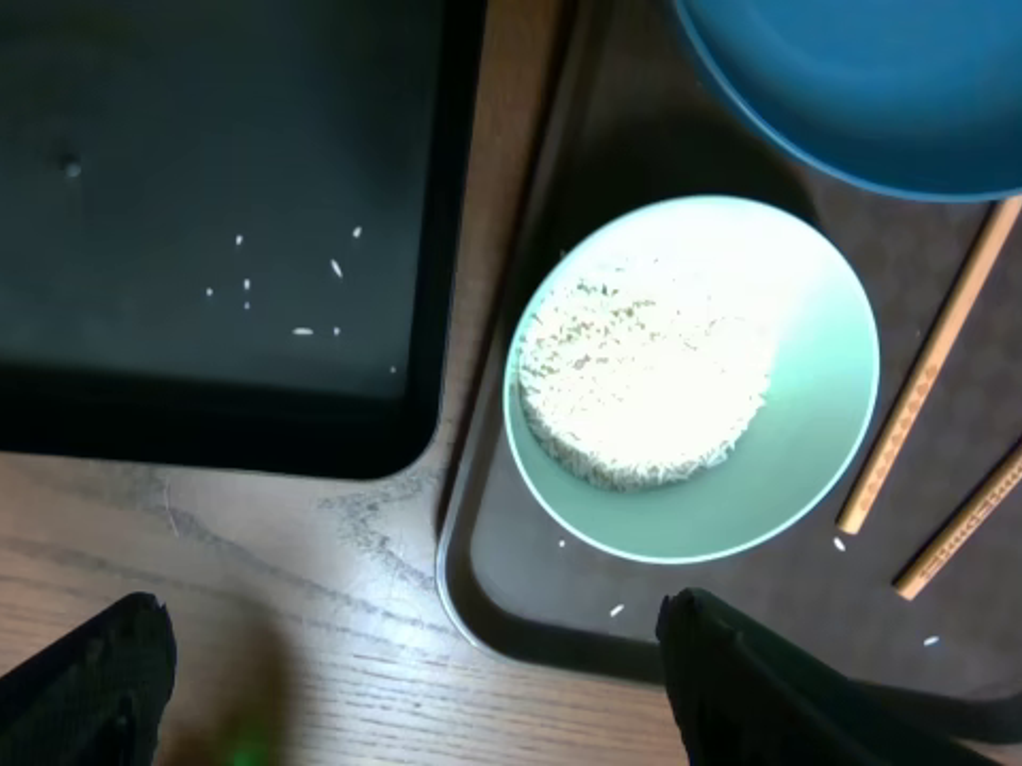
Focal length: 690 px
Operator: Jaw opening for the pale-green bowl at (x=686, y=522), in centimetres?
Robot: Approx. 12.0 centimetres.
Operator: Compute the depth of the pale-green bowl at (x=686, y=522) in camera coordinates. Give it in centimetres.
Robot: Approx. 24.7 centimetres.
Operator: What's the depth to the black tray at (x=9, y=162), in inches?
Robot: Approx. 9.3 inches.
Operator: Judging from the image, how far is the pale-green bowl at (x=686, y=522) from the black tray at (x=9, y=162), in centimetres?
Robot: Approx. 26.9 centimetres.
